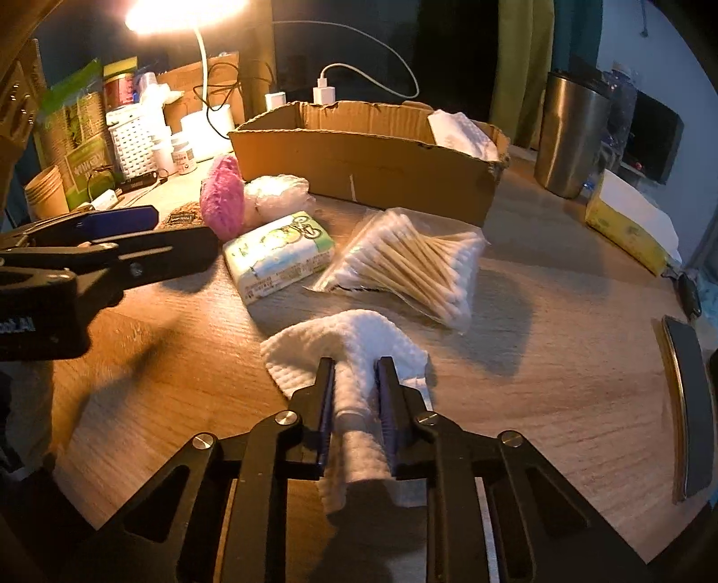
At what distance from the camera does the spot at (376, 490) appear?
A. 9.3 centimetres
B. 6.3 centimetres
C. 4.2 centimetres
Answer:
A. 9.3 centimetres
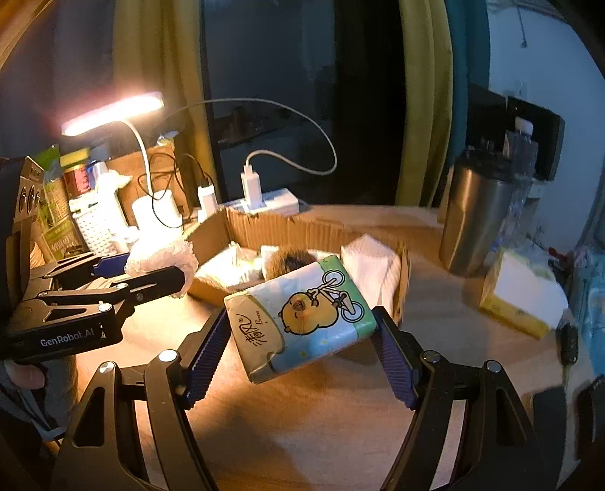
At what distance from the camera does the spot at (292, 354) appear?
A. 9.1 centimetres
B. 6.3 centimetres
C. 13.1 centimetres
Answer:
A. 9.1 centimetres
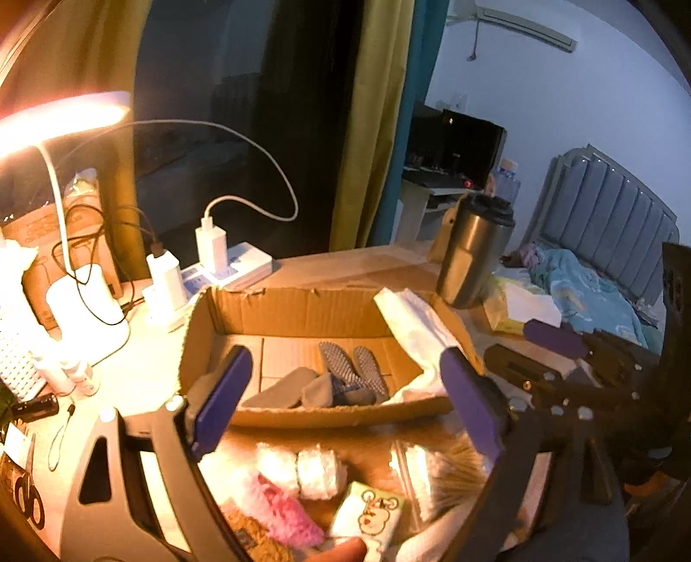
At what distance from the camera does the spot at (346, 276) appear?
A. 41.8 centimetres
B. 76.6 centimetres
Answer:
A. 41.8 centimetres
